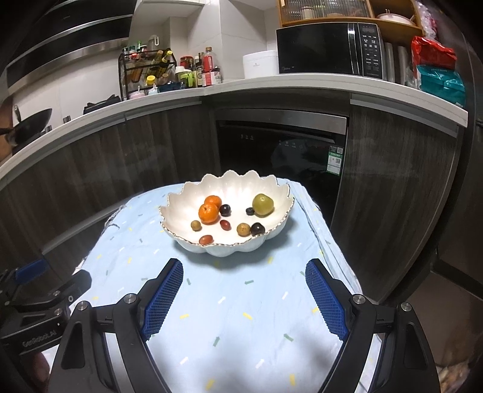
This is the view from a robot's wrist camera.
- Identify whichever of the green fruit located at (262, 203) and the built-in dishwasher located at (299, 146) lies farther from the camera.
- That's the built-in dishwasher.
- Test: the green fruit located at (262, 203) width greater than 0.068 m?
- No.
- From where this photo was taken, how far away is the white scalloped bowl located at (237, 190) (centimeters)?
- Approximately 49.5 cm.
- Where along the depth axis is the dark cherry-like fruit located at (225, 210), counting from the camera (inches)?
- 16.9 in or so.
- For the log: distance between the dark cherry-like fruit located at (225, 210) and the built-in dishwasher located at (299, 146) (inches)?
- I get 12.7 in.
